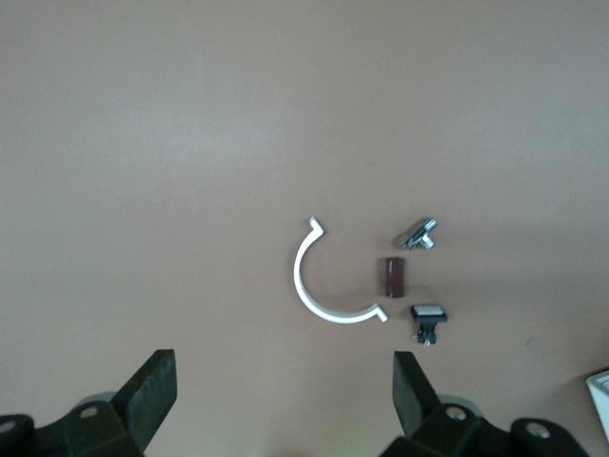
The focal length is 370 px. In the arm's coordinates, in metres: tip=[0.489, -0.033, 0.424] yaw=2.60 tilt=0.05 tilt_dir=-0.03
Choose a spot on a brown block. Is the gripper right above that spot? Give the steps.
Brown block: at (395, 275)
Going straight down, the gripper lands at: (313, 242)
Gap right in the picture ≈ 0.127 m
Gap up in the picture ≈ -0.053 m
Picture right, in the arm's axes = (cos(yaw), sin(yaw)) = (cos(2.60), sin(2.60)) = (-0.857, 0.516)
Picture up, in the arm's axes = (-sin(yaw), cos(yaw)) = (-0.516, -0.857)
Move = gap right × picture right + gap up × picture up = 0.127 × (-0.857, 0.516) + (-0.053) × (-0.516, -0.857) = (-0.081, 0.111) m
New position = tip + move = (0.489, -0.033) + (-0.081, 0.111) = (0.408, 0.078) m
Distance to move = √((-0.081)² + 0.111²) = 0.137 m
Lined up (within 0.02 m)? 0.137 ≥ 0.02, so no
